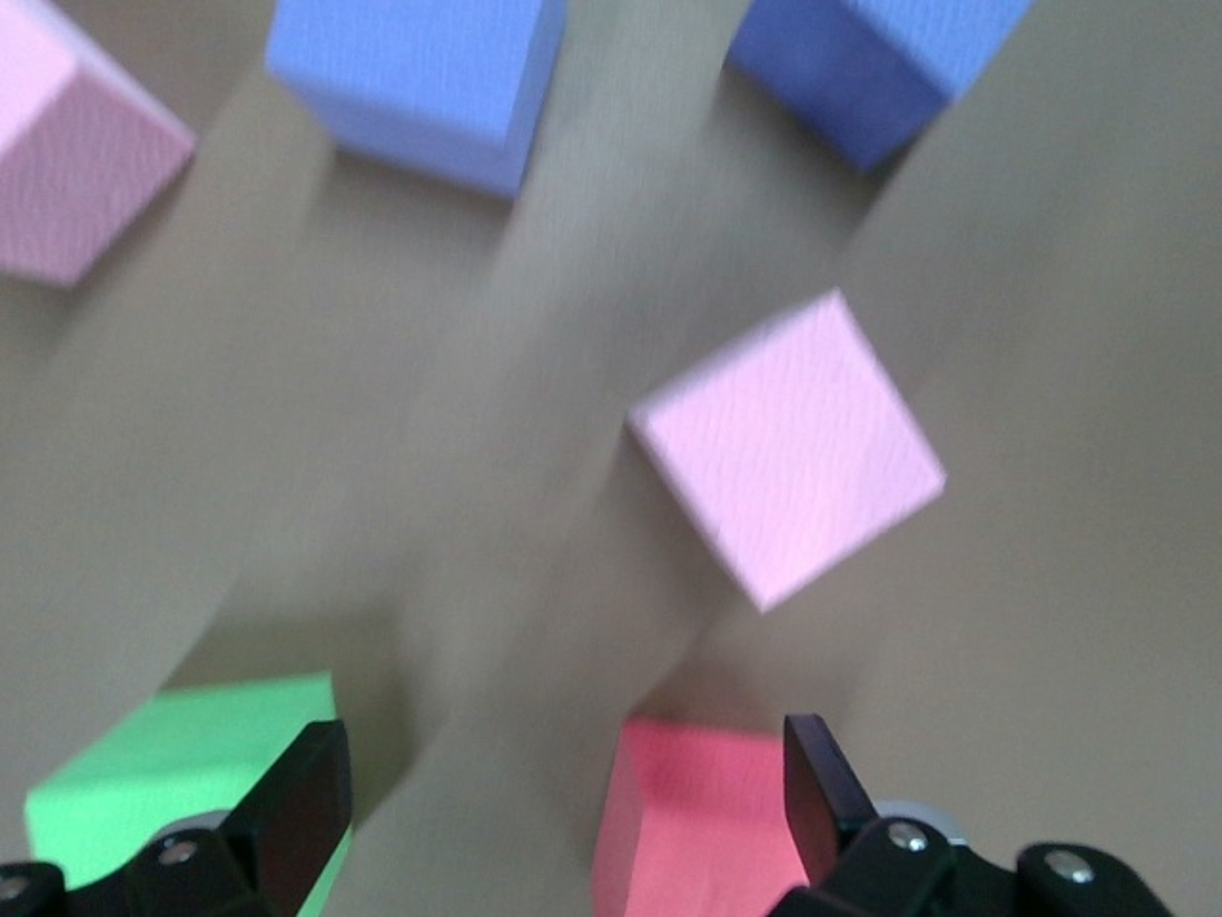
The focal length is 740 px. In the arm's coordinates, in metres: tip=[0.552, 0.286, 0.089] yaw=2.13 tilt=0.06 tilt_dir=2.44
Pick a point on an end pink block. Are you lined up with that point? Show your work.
End pink block: pixel (694, 835)
Going straight down, the gripper lands at: (567, 607)
Gap right in the image ≈ 0.035 m
Gap up in the image ≈ -0.050 m
Image right, in the arm's axes = (cos(yaw), sin(yaw)) = (cos(2.13), sin(2.13)) = (-0.531, 0.848)
Image up, in the arm's axes = (-sin(yaw), cos(yaw)) = (-0.848, -0.531)
Move = gap right · image right + gap up · image up = 0.035 · (-0.531, 0.848) + (-0.050) · (-0.848, -0.531) = (0.024, 0.056) m
Goal = tip + move = (0.552, 0.286) + (0.024, 0.056) = (0.576, 0.342) m
Length of the move = √(0.024² + 0.056²) = 0.061 m
Lined up (within 0.02 m)? 0.061 ≥ 0.02, so no
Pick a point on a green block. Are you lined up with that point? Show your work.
Green block: pixel (197, 746)
Going straight down, the gripper lands at: (567, 607)
Gap right in the image ≈ -0.106 m
Gap up in the image ≈ -0.024 m
Image right, in the arm's axes = (cos(yaw), sin(yaw)) = (cos(2.13), sin(2.13)) = (-0.531, 0.848)
Image up, in the arm's axes = (-sin(yaw), cos(yaw)) = (-0.848, -0.531)
Move = gap right · image right + gap up · image up = -0.106 · (-0.531, 0.848) + (-0.024) · (-0.848, -0.531) = (0.077, -0.077) m
Goal = tip + move = (0.552, 0.286) + (0.077, -0.077) = (0.629, 0.209) m
Length of the move = √(0.077² + (-0.077)²) = 0.109 m
Lined up (within 0.02 m)? 0.109 ≥ 0.02, so no
